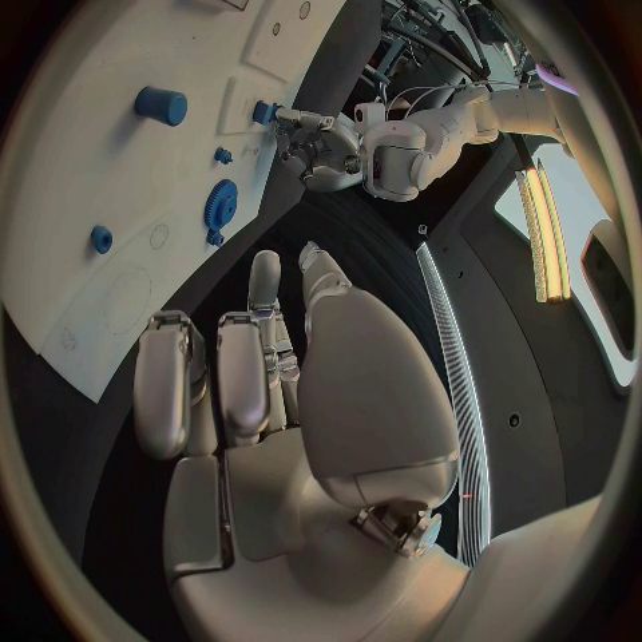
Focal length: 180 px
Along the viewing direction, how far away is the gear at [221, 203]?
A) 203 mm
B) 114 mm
A) 203 mm

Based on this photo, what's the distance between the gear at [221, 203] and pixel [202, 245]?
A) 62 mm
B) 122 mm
A) 62 mm

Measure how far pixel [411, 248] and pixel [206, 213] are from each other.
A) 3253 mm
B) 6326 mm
A) 3253 mm

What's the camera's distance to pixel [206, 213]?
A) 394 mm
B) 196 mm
B) 196 mm

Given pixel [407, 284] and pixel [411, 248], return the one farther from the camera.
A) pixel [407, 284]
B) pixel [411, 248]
B) pixel [411, 248]

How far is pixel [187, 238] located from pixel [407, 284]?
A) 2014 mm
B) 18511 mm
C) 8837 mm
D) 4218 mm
A) 2014 mm

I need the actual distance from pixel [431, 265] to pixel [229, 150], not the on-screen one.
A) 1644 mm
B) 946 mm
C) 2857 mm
C) 2857 mm

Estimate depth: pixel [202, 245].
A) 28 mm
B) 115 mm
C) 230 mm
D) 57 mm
C) 230 mm

